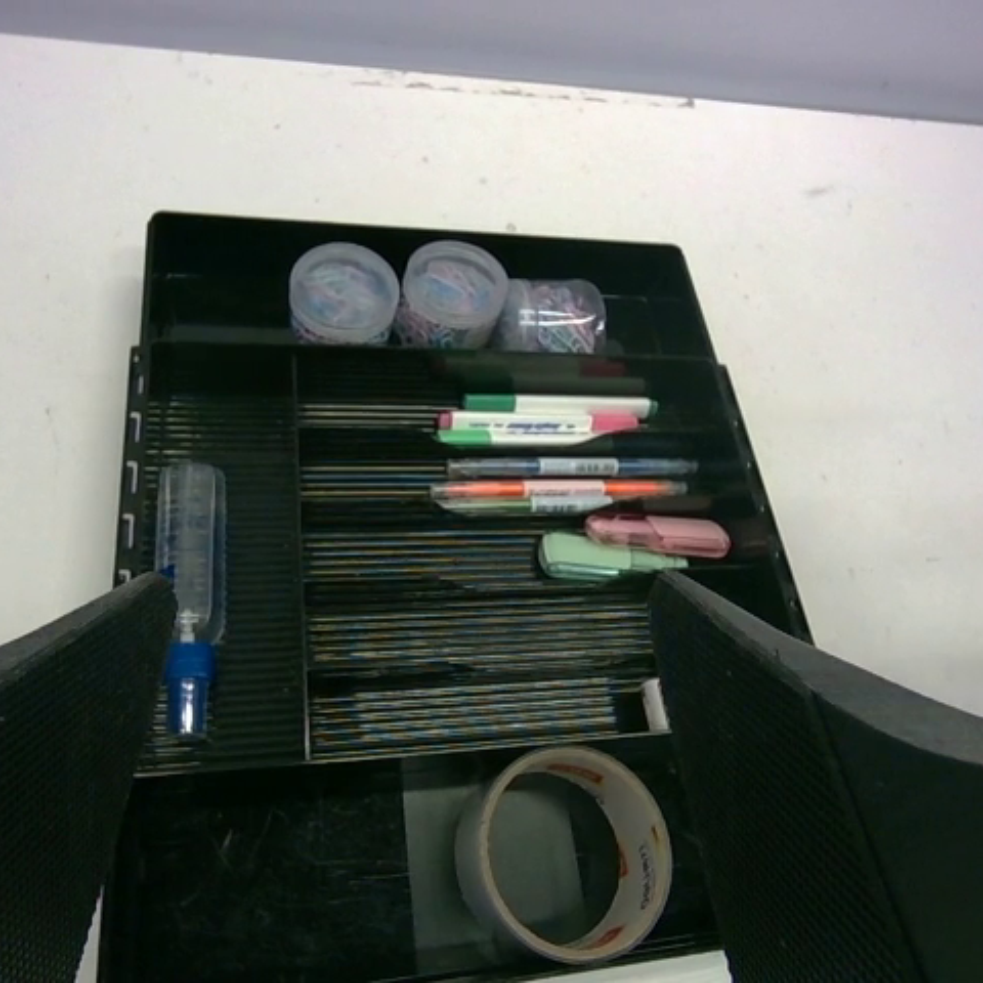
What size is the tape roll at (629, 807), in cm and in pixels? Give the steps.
Real span ≈ 8.8 cm
Opposite edges: (478, 793), (660, 914)
Span in pixels = √((660 - 478)² + (914 - 793)²) = 219 px
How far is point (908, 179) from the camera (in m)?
0.679
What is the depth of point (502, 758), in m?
0.366
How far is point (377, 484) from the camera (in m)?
0.437
